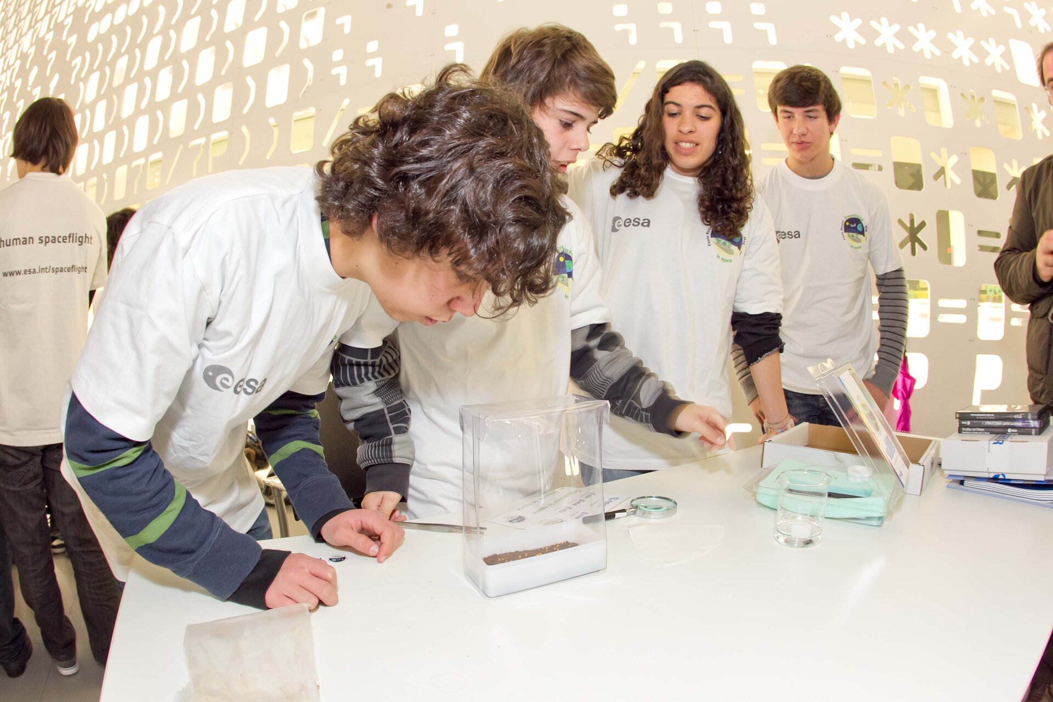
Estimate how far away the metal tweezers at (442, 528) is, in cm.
93.7
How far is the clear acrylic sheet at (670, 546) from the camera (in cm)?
89.8
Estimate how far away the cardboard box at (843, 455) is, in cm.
121.3
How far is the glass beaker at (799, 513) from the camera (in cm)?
94.9
